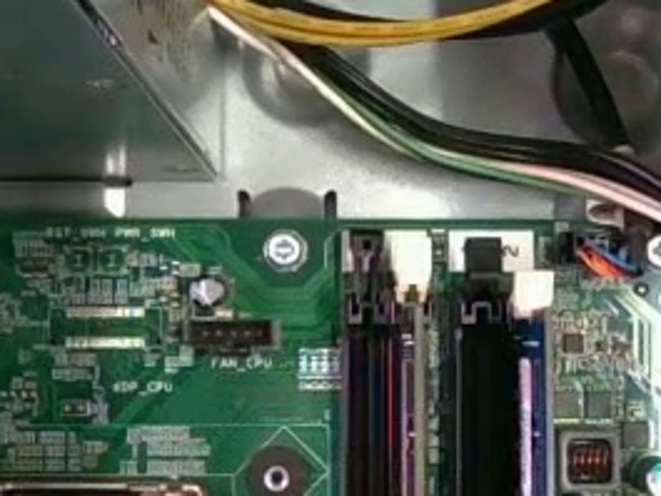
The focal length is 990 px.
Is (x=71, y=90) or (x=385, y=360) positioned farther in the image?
(x=385, y=360)

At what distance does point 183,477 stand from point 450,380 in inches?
2.13

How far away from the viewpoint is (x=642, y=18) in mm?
205

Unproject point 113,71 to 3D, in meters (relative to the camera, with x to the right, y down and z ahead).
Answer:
(-0.026, -0.021, 0.121)

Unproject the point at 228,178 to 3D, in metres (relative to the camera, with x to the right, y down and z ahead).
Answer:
(-0.021, -0.014, 0.203)

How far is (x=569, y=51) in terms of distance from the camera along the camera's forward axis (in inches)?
7.96

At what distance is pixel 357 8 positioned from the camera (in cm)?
20.7

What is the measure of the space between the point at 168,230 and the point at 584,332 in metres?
0.08

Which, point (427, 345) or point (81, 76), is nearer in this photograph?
point (81, 76)

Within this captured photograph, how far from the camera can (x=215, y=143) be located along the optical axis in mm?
190

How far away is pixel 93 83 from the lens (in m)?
0.13

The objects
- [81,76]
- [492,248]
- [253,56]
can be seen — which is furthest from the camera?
[253,56]

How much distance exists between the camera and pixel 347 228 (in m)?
0.19

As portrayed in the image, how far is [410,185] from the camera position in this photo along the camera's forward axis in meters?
0.20

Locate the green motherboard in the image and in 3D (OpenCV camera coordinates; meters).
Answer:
(66, 312), at (-0.051, 0.013, 0.191)

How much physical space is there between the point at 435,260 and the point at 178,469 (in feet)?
0.21

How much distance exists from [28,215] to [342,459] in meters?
0.08

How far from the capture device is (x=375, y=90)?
184 millimetres
